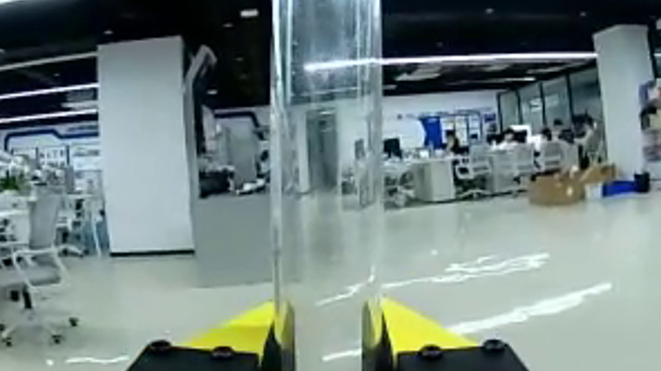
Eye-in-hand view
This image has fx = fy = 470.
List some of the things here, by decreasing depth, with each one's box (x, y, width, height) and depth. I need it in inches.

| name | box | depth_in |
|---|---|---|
| white office chair | [489, 148, 31, 46] | 225.0 |
| white office chair | [453, 156, 38, 43] | 224.9 |
| white desk | [409, 156, 47, 47] | 224.6 |
| white office chair | [538, 139, 34, 33] | 224.4 |
| cardboard box | [529, 174, 56, 32] | 220.5 |

